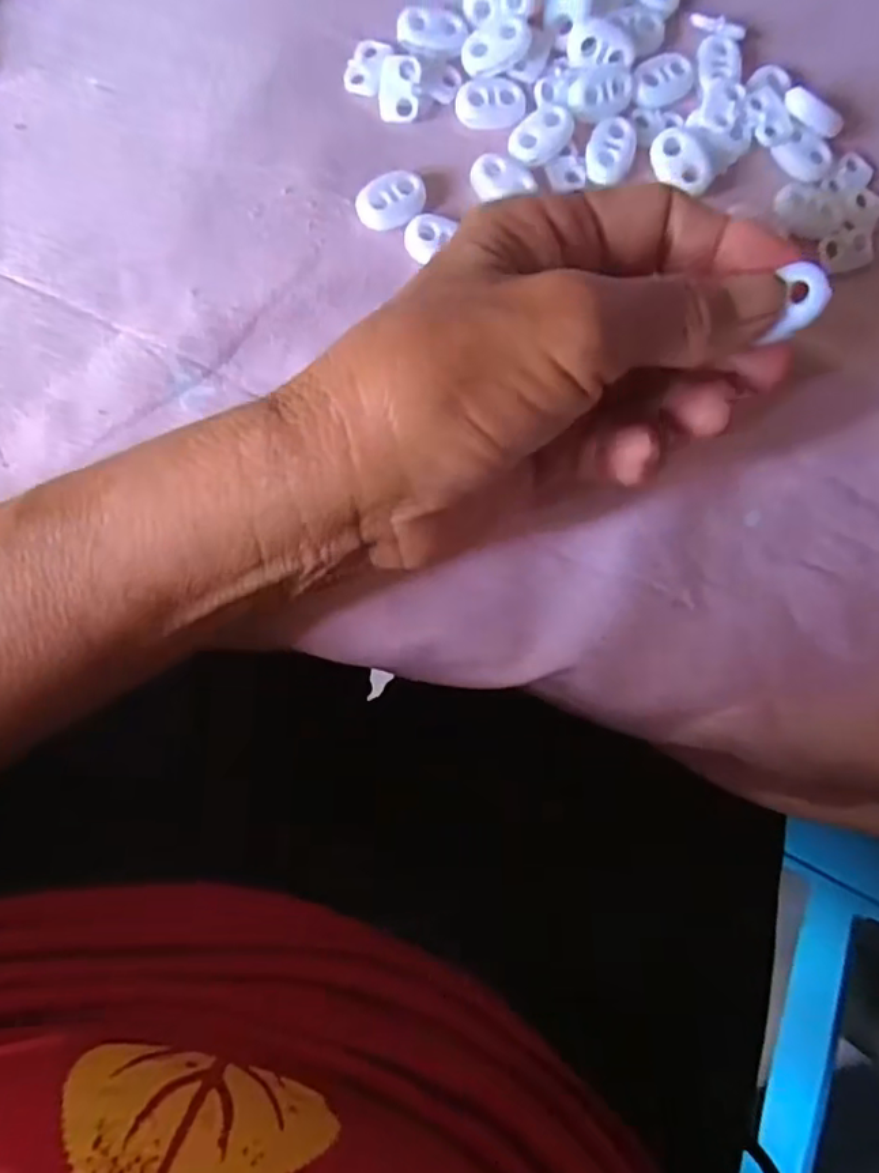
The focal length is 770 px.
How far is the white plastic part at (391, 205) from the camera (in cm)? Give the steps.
Edges: (355, 200), (426, 200)
True span ≈ 2.2 cm
Apparent span = 426 - 355 = 71 px
Distance from the camera = focal length × true span / apparent span = 770 × 2.2 / 71 = 23.9 cm
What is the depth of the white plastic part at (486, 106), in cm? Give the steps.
Edges: (454, 103), (527, 103)
True span ≈ 2.3 cm
Apparent span = 527 - 454 = 73 px
Distance from the camera = focal length × true span / apparent span = 770 × 2.3 / 73 = 24.3 cm
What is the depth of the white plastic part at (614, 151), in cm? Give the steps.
Edges: (611, 117), (611, 185)
True span ≈ 2.2 cm
Apparent span = 185 - 117 = 68 px
Distance from the camera = focal length × true span / apparent span = 770 × 2.2 / 68 = 24.9 cm
